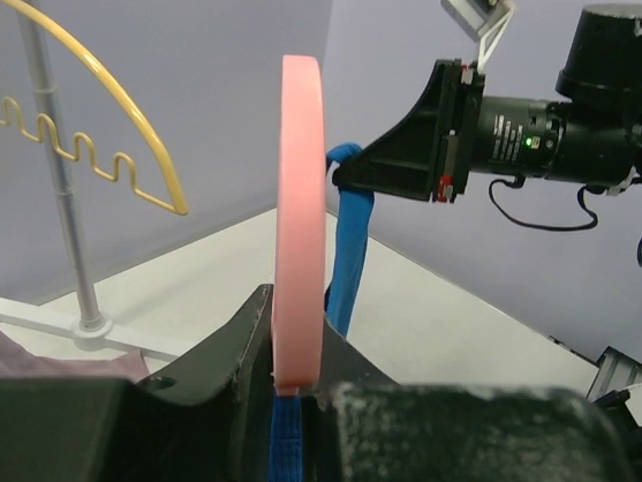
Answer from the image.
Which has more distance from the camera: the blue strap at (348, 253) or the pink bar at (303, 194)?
blue strap

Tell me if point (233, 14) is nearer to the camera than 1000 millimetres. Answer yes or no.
yes

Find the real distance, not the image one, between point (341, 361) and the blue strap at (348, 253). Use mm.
279

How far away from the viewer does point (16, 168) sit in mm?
619

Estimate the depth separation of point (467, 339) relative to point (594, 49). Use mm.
518

